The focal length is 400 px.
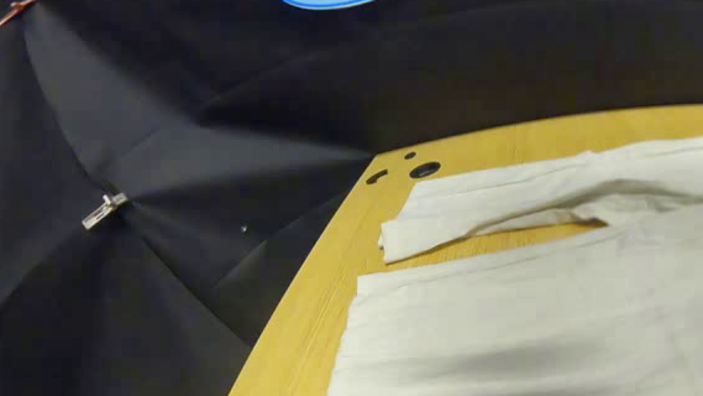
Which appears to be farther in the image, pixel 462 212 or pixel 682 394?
pixel 462 212

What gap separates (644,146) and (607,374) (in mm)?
399

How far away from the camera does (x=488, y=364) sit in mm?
261

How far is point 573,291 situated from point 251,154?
69.2 cm

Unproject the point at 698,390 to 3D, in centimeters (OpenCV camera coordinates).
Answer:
(21.8, 12.5, 14.9)

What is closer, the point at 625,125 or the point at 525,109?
the point at 625,125

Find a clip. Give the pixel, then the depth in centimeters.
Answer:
(101, 210), 74.0 centimeters

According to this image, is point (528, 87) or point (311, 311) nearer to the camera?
point (311, 311)

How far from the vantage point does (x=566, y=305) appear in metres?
0.28

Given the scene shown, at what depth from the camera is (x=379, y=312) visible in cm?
38.2

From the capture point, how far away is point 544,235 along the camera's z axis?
37.8cm

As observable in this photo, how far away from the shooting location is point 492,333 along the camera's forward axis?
288 mm

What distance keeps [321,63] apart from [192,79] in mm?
268

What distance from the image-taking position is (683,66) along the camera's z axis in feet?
1.46

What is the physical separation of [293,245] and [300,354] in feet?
1.74

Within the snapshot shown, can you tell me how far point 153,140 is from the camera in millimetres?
781

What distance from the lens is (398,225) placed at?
1.719 ft

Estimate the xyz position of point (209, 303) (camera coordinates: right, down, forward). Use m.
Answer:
(-0.331, 0.248, 0.831)
